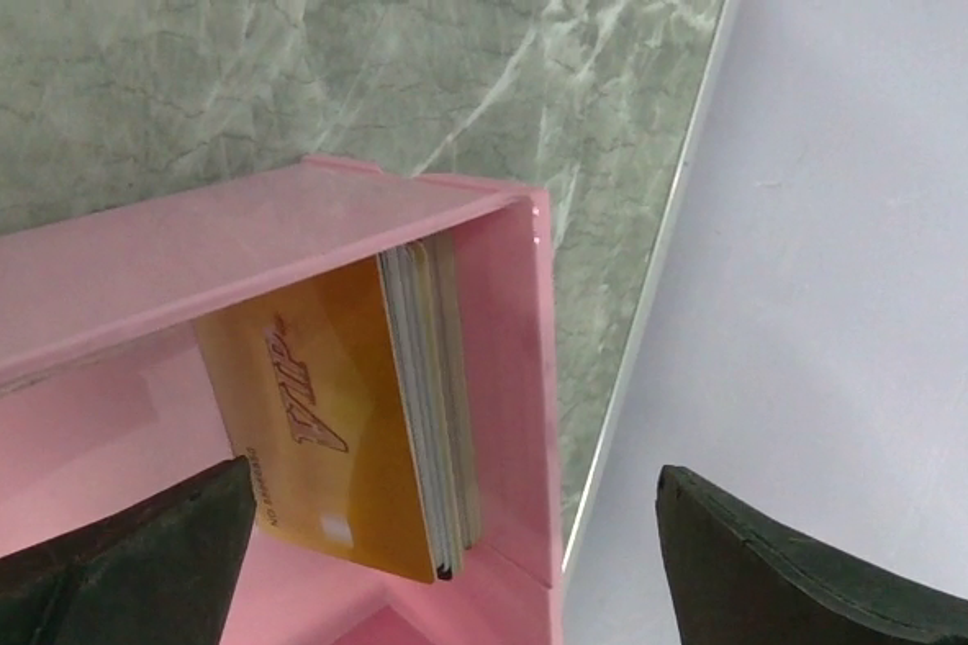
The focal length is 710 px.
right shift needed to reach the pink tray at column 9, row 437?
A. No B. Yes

A. No

